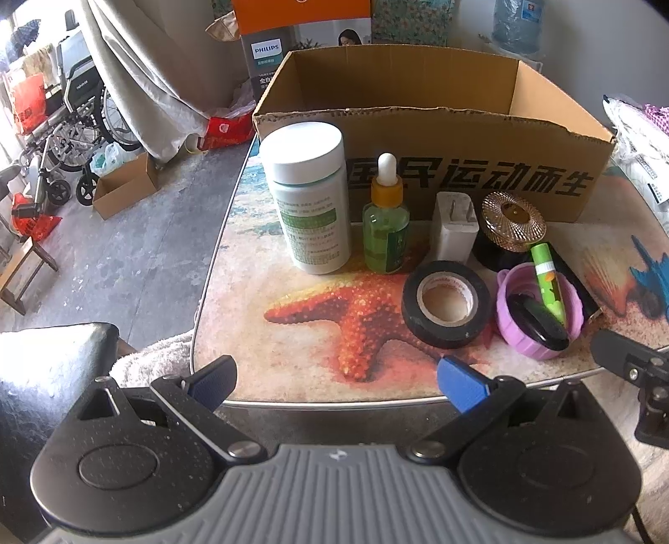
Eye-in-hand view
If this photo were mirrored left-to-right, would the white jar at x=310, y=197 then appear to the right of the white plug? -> Yes.
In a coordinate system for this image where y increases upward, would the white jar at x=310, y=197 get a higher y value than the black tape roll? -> Yes.
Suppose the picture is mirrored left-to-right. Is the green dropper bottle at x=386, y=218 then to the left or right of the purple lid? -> Right.
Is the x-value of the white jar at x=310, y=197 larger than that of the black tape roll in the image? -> No.
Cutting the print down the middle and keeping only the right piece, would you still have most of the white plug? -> Yes.
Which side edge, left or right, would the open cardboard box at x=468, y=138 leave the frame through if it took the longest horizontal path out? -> Left.
